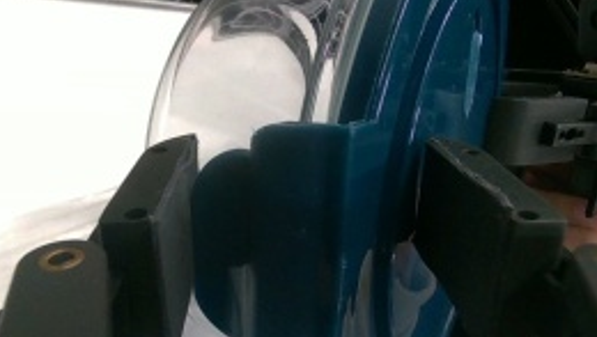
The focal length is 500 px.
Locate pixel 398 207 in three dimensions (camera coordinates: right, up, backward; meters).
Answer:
(0.021, -0.008, -0.105)

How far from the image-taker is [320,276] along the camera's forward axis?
0.088m

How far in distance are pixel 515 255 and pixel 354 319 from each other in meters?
0.033

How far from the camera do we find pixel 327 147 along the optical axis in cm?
8.3

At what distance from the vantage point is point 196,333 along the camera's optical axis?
0.422m

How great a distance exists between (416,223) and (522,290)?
0.112ft

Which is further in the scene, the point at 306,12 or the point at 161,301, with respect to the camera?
the point at 306,12

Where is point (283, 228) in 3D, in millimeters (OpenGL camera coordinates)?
(-3, -11, -88)

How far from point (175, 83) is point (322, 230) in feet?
0.247

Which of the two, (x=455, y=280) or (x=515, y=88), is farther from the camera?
(x=515, y=88)

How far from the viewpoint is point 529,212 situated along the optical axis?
0.079 m

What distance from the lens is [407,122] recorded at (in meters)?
0.104

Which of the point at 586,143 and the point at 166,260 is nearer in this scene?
the point at 166,260

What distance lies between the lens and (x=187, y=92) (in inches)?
5.33

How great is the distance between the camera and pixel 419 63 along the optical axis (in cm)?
10.8

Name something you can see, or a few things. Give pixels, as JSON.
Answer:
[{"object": "blue-lidded clear container", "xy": [366, 143]}]

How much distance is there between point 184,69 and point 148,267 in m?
0.077

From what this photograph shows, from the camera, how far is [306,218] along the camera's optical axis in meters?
0.086
